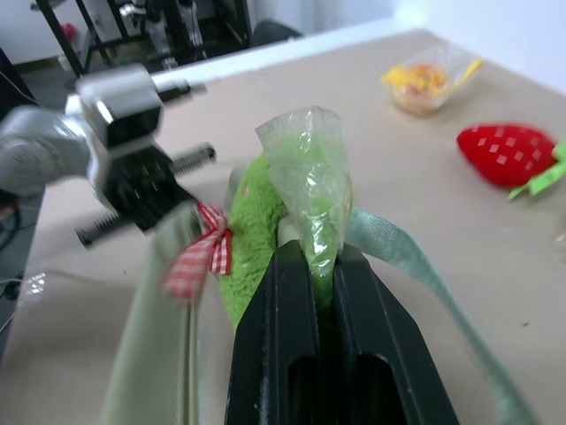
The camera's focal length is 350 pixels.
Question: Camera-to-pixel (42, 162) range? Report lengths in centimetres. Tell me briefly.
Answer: Its depth is about 28.8 cm.

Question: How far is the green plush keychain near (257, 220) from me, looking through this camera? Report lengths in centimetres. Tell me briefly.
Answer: Approximately 12.5 cm.

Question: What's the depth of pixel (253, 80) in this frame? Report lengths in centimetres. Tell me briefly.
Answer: About 68.5 cm from the camera.

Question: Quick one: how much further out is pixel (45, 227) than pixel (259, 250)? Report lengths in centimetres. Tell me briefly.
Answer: Pixel (45, 227) is farther by 31.2 cm.

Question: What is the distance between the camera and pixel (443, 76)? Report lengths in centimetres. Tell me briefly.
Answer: Approximately 48.7 cm.

